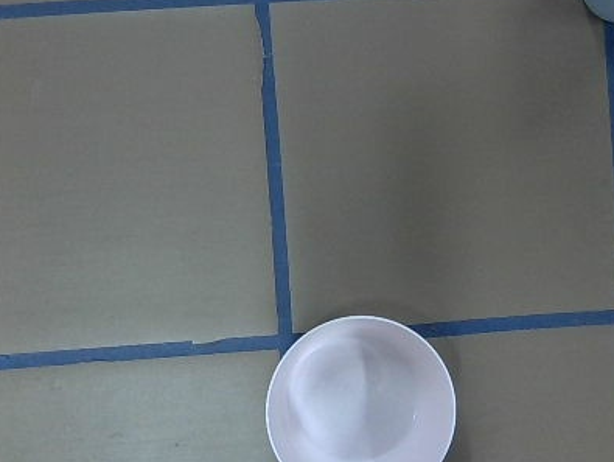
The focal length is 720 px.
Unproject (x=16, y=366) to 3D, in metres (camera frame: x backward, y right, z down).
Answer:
(-0.490, -0.197, 0.092)

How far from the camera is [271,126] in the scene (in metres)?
0.500

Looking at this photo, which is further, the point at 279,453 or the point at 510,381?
the point at 510,381

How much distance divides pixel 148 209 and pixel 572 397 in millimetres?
320

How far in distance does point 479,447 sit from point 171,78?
0.331 meters

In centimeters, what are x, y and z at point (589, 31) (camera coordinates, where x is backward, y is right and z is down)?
(-50.6, 19.8, -14.0)

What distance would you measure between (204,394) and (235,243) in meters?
0.105

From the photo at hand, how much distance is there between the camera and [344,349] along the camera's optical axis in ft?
1.601

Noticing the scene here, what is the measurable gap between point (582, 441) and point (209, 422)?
25.8 cm

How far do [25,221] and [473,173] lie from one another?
30.9 centimetres

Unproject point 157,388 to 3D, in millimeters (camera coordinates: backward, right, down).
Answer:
(-491, -102, 107)

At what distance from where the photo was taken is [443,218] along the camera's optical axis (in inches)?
19.64

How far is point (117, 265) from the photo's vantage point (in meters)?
0.494

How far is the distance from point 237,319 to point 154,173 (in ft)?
0.378

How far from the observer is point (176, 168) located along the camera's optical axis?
49.7cm

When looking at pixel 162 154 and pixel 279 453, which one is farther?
pixel 162 154

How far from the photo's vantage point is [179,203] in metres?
0.497

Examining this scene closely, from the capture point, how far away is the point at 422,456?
1.515 feet

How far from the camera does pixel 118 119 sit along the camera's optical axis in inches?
19.61

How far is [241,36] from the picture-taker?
50.2cm

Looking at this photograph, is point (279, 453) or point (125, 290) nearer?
point (279, 453)
